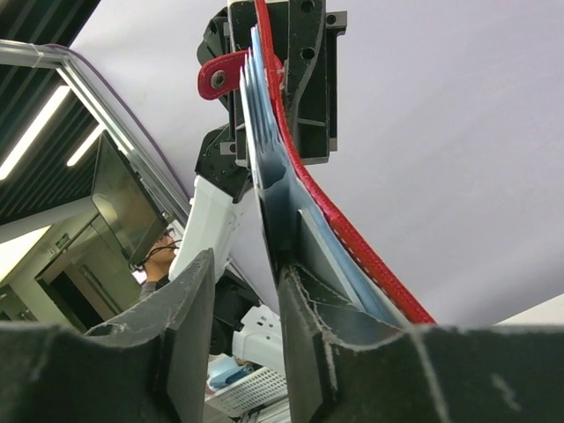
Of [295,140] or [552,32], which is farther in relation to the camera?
[552,32]

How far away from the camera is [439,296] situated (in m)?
0.725

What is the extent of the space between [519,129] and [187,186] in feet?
1.950

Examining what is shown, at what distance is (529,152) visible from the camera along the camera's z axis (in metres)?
0.624

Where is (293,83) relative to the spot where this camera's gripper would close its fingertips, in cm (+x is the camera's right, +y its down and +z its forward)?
(2.1, -8.8, 6.4)

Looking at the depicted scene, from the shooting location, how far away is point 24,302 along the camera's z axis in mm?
4569

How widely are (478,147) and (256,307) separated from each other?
0.440m

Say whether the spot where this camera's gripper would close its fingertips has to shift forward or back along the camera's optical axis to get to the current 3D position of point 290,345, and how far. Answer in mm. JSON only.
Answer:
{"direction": "back", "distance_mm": 57}

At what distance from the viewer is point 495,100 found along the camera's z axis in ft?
2.019

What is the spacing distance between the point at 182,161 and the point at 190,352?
2.412 feet

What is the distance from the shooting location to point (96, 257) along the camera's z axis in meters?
4.700

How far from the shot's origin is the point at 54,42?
235.5 centimetres

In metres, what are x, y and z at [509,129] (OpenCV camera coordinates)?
(0.352, -0.128, 0.622)

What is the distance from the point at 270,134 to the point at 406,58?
59.3cm

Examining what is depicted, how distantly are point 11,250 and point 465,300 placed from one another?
479.7 cm

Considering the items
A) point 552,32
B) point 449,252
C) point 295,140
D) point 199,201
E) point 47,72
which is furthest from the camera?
point 47,72

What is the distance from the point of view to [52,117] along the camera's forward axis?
303.9cm

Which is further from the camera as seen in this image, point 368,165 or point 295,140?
point 368,165

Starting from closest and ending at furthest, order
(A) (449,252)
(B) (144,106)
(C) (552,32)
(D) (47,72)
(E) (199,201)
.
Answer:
(E) (199,201) < (C) (552,32) < (A) (449,252) < (B) (144,106) < (D) (47,72)

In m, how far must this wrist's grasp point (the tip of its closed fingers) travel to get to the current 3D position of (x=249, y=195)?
0.270

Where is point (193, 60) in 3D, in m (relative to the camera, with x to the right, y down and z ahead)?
(-0.168, -0.285, 0.706)

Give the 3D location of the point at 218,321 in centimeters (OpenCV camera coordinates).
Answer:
(-8.3, 14.1, 48.2)

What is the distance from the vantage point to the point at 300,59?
8.53 inches

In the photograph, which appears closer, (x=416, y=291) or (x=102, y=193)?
(x=416, y=291)

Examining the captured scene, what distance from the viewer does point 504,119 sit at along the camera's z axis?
0.620m

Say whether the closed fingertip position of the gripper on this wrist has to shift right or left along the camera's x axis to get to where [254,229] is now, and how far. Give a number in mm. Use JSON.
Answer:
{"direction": "left", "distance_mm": 44}

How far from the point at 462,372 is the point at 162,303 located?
0.234 ft
